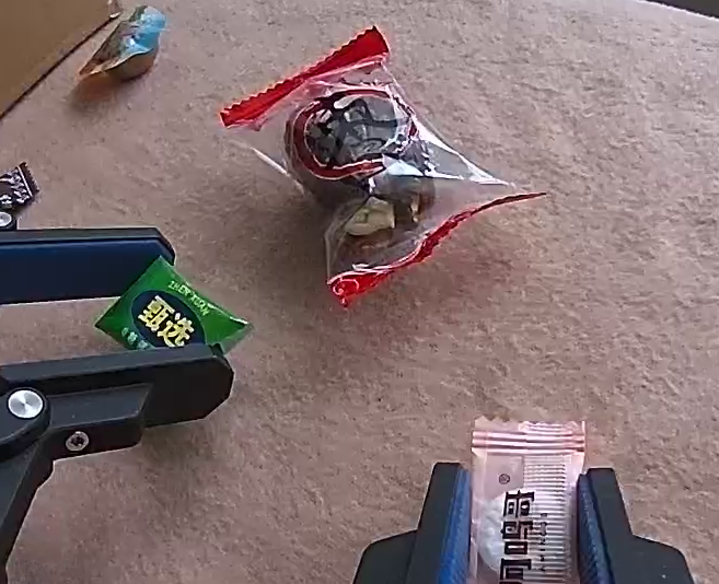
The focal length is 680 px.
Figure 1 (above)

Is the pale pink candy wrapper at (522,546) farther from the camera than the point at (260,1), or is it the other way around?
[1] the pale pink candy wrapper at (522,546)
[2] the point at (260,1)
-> [2] the point at (260,1)
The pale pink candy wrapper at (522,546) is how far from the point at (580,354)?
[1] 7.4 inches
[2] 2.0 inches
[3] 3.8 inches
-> [2] 2.0 inches
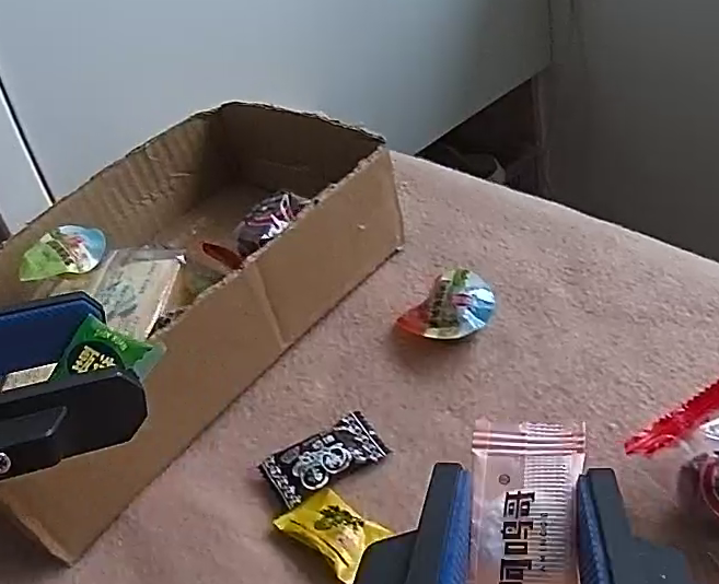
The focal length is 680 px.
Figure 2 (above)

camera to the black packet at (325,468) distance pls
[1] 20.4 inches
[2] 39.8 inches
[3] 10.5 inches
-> [3] 10.5 inches
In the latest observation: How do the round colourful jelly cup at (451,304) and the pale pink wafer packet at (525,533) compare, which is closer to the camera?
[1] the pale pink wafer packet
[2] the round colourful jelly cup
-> [1] the pale pink wafer packet
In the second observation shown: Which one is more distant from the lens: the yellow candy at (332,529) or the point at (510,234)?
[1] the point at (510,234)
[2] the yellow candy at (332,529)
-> [1] the point at (510,234)
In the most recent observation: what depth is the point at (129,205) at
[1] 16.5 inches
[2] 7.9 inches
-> [1] 16.5 inches
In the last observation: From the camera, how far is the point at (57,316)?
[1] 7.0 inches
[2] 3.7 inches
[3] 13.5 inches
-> [1] 7.0 inches
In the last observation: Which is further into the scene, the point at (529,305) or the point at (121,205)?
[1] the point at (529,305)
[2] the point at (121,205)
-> [2] the point at (121,205)
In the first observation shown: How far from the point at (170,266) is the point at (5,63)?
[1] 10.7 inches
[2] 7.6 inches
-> [2] 7.6 inches
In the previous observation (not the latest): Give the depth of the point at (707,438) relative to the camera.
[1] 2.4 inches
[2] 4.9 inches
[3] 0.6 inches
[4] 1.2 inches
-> [2] 4.9 inches
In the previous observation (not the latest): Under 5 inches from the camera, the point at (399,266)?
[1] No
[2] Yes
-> [1] No
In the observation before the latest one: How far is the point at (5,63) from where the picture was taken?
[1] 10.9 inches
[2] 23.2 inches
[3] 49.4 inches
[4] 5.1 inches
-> [1] 10.9 inches
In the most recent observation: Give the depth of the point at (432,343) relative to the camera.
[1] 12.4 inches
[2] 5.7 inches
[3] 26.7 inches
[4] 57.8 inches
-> [1] 12.4 inches
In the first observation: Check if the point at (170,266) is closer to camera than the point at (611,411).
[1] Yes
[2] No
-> [2] No
